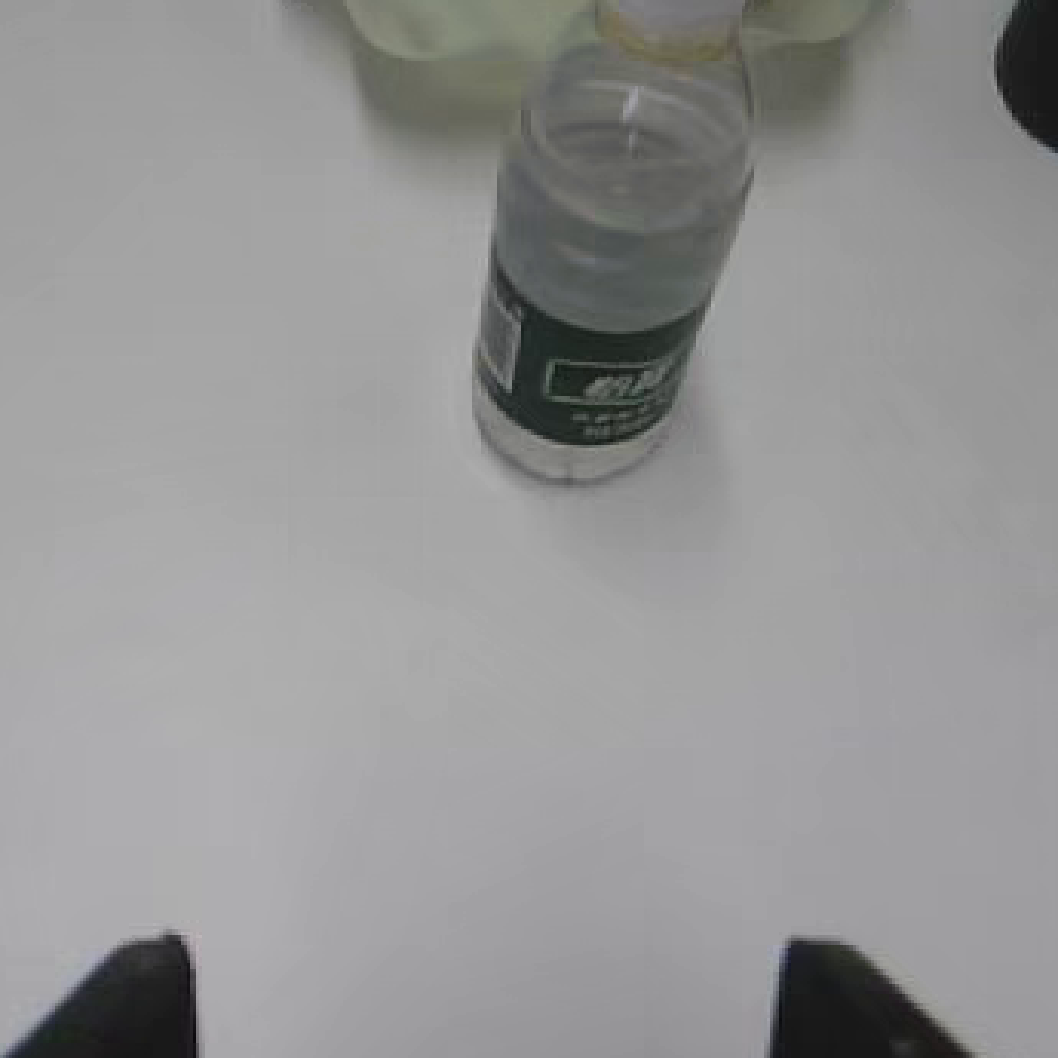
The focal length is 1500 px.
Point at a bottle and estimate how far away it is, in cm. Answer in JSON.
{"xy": [627, 161], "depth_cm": 32.7}
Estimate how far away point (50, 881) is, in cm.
37.9
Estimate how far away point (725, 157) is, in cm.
33.1
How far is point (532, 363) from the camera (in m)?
0.385
